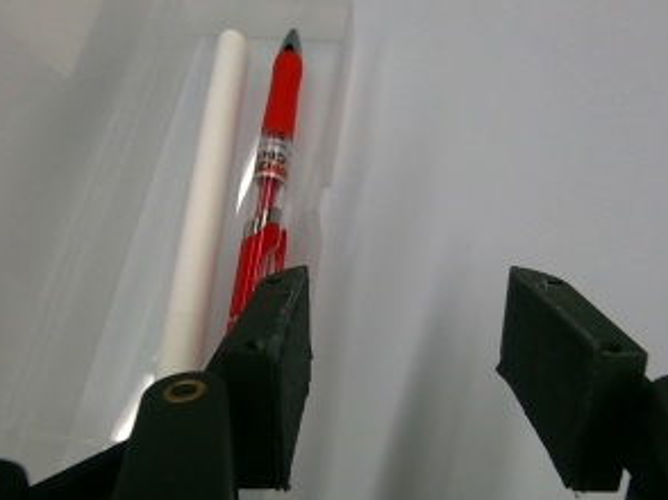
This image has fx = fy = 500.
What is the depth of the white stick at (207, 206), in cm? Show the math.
Real span ~ 1.2 cm
Endpoints: (187, 203), (223, 209)
Span in pixels = sqrt((223 - 187)**2 + (209 - 203)**2) = 36 px
Distance = focal length * real span / span in pixels = 500 * 1.2 / 36 = 16.7 cm
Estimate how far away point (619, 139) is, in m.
0.18
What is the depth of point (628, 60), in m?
0.20
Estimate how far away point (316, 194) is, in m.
0.18
